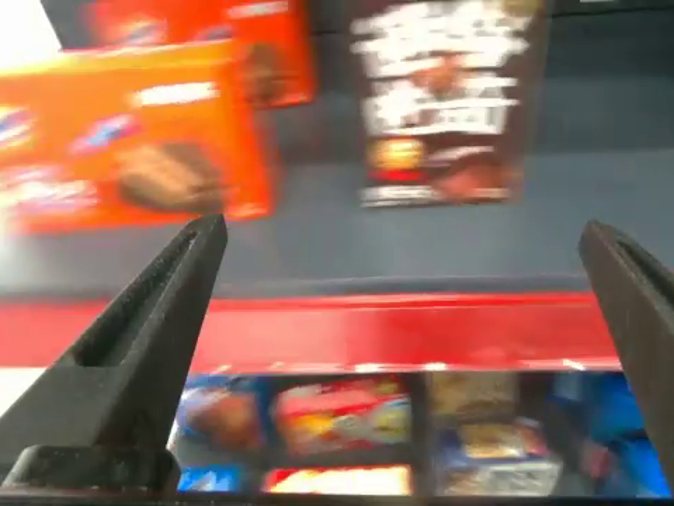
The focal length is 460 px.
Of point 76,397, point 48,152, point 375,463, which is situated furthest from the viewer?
point 375,463

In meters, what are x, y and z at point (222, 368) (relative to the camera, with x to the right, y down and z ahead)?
(-0.064, 0.065, 0.262)

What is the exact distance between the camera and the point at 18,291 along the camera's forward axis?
0.899 feet

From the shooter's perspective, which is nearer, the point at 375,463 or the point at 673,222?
the point at 673,222

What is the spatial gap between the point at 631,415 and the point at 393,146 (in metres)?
0.42

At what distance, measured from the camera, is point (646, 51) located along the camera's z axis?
1.375 ft

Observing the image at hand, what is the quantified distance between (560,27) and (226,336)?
406mm

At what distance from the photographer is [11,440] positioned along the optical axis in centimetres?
6.5

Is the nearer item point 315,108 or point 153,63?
point 153,63

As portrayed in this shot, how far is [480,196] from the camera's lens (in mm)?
276

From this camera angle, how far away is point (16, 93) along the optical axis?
0.857 feet

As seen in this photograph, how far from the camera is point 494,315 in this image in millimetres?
226

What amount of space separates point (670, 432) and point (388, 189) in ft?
0.70

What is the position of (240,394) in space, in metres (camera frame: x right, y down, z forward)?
(-0.120, 0.179, 0.585)

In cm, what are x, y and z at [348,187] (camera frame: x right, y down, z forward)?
(0.9, -4.5, 31.5)

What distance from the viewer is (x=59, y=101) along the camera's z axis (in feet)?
0.86

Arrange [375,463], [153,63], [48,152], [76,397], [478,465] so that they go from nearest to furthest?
[76,397]
[153,63]
[48,152]
[478,465]
[375,463]

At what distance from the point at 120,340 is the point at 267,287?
0.523 ft

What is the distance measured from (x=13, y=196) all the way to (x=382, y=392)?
42.7 cm

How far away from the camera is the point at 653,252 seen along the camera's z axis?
0.765ft

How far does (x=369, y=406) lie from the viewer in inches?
22.07

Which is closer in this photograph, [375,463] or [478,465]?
[478,465]

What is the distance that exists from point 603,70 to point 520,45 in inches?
11.28
